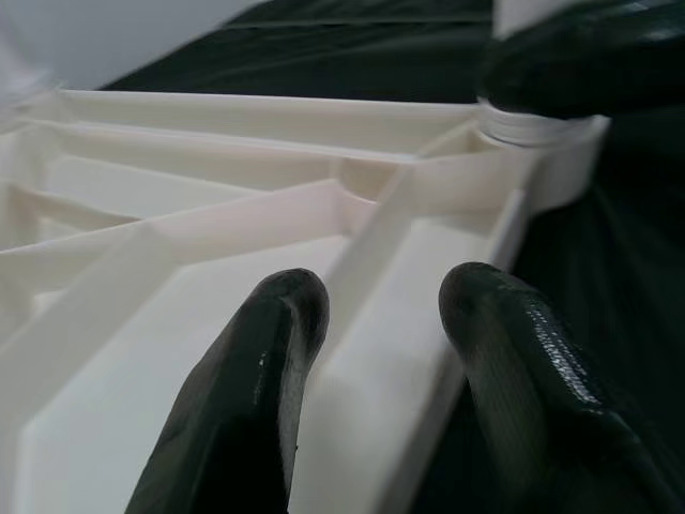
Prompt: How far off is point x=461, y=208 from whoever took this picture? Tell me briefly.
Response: Point x=461, y=208 lies at roughly 6.8 inches from the camera.

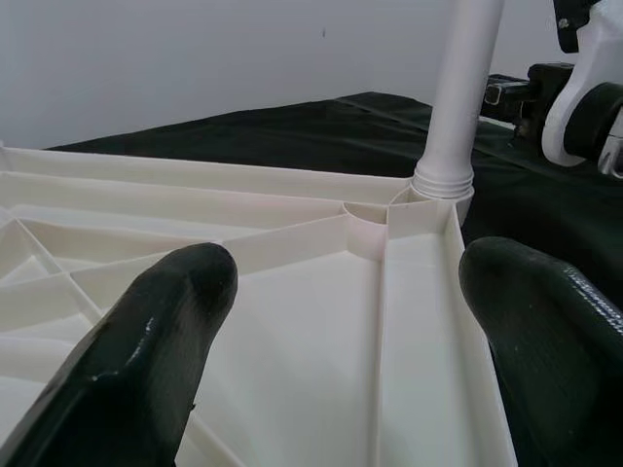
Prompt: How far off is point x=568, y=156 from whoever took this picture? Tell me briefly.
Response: Point x=568, y=156 lies at roughly 9.8 inches from the camera.

